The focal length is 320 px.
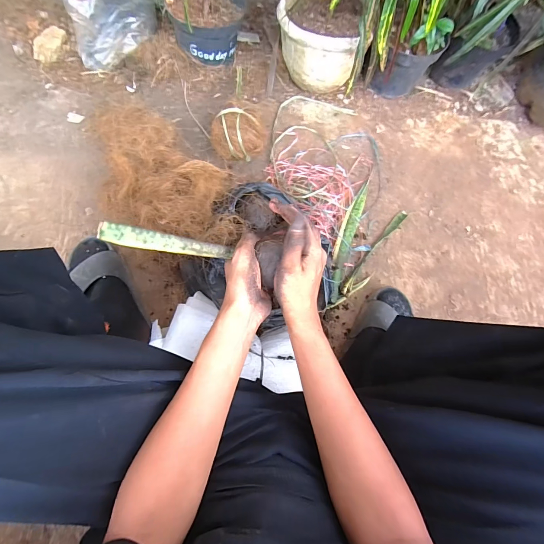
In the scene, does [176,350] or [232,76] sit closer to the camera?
[176,350]

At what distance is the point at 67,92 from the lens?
0.77 metres

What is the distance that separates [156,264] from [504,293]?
76.4 cm

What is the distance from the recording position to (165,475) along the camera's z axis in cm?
27.6

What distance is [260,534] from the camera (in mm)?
261

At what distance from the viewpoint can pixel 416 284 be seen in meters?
0.71

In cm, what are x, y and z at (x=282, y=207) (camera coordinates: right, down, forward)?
(1.1, -7.4, 37.3)

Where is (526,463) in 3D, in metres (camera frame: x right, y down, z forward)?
(0.210, 0.159, 0.268)

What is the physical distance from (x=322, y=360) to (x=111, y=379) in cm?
21.0

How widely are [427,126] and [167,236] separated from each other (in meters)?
0.82

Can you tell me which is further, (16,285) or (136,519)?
(16,285)

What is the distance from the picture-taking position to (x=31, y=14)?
33.17 inches

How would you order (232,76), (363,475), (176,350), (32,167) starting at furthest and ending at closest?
(232,76), (32,167), (176,350), (363,475)

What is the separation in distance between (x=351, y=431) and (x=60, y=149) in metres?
0.82

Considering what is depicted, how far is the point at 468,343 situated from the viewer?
1.361ft

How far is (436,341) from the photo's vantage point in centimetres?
44.8

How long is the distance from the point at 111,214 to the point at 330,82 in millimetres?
577

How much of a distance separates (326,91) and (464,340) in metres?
0.69

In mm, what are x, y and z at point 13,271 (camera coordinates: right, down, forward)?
(-303, 0, 357)

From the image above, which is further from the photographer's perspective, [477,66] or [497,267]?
[477,66]

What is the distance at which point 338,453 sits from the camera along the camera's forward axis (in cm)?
31.6

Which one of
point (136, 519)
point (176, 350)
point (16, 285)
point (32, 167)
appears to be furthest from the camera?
point (32, 167)

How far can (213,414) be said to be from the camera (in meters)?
0.31
